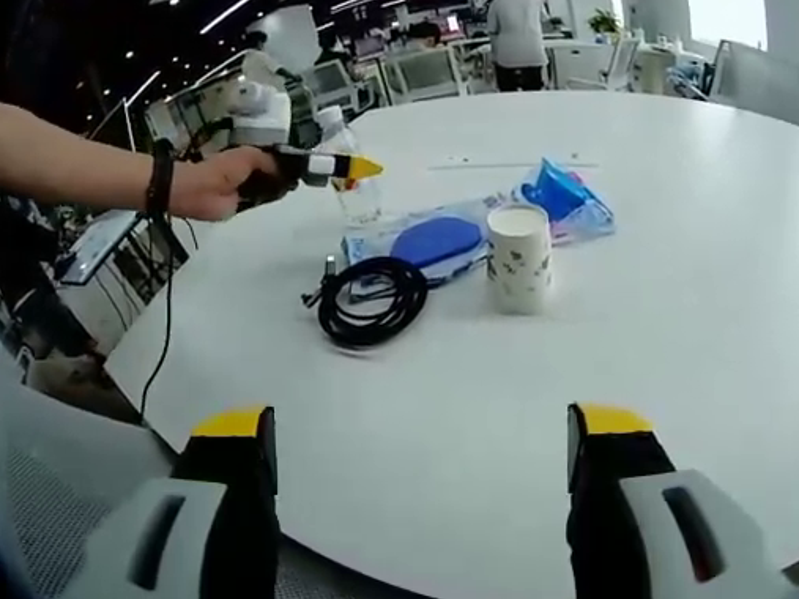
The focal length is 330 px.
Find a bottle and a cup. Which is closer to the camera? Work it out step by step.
Bottle: at (358, 196), depth ~ 43.9 cm
Cup: at (519, 265), depth ~ 26.6 cm
Depths: 26.6 < 43.9
Answer: cup
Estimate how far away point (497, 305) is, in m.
0.303
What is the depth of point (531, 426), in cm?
20.7
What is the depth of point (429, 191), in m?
0.510
